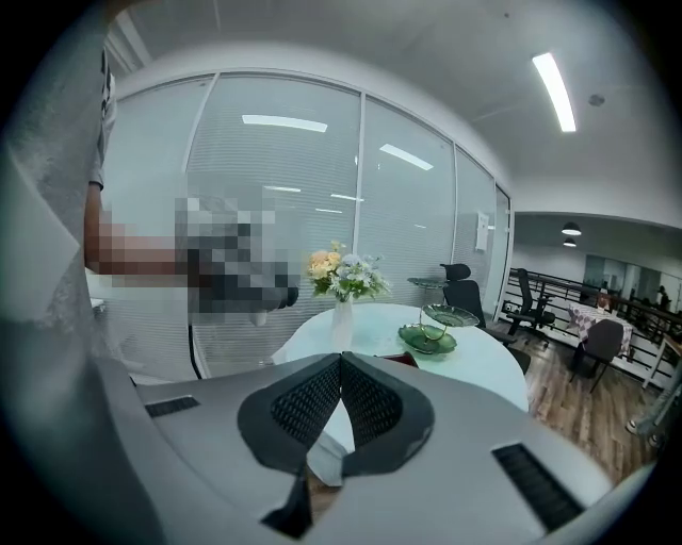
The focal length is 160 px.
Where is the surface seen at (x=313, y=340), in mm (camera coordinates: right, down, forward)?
(-119, 283, 652)

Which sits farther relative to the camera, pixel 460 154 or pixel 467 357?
pixel 460 154

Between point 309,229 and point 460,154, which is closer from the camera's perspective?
point 309,229

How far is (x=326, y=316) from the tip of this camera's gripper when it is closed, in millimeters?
816

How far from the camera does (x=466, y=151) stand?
134.5 cm

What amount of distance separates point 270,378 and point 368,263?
15.73 inches

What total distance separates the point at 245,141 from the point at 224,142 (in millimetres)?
135

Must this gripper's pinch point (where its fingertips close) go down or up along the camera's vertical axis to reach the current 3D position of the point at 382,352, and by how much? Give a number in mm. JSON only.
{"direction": "down", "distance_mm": 254}

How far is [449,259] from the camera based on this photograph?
4.824 feet

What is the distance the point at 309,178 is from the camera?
902 millimetres

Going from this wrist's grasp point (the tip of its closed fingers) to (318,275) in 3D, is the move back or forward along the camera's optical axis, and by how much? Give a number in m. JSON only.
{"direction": "forward", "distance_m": 0.356}

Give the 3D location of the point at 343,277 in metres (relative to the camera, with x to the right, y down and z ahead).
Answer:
(0.005, 0.010, 0.437)

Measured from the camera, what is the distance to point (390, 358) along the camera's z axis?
1.261 feet

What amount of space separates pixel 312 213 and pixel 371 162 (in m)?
0.580

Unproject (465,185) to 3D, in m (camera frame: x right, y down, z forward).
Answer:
(1.382, -0.990, 1.415)

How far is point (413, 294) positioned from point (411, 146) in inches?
51.21

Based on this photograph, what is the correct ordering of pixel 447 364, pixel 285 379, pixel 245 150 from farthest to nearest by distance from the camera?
pixel 245 150 > pixel 447 364 > pixel 285 379

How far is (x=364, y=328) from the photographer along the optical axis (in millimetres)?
779

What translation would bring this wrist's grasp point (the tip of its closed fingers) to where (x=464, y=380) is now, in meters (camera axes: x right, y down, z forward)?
(0.406, 0.296, 0.287)

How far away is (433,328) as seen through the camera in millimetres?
679

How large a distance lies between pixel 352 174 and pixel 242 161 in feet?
2.287

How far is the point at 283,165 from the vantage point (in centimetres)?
83.6

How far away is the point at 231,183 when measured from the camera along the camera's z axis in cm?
75.9

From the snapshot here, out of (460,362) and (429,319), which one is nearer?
(460,362)

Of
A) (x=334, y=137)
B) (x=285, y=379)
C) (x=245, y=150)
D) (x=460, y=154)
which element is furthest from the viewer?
(x=460, y=154)

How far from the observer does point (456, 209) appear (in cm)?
140.3

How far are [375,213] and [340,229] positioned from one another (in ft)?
0.956
